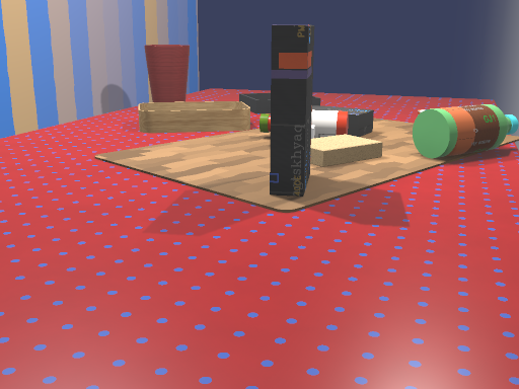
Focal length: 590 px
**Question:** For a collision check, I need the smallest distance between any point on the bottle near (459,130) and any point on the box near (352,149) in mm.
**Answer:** approximately 53 millimeters

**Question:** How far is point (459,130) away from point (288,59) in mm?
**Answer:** approximately 315 millimeters

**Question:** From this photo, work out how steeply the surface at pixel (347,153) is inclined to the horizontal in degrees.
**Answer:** approximately 89°

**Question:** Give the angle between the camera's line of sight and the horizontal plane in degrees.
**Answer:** approximately 16°

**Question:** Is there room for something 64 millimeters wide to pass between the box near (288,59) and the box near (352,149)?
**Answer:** no

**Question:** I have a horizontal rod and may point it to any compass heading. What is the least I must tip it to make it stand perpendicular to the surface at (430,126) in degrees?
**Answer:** approximately 0°

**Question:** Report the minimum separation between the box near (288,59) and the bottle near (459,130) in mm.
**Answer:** approximately 200 millimeters

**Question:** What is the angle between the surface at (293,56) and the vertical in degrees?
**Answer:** approximately 0°

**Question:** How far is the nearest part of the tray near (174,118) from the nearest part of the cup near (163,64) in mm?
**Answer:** approximately 78 millimeters

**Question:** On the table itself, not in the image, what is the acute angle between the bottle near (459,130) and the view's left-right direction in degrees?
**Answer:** approximately 31°

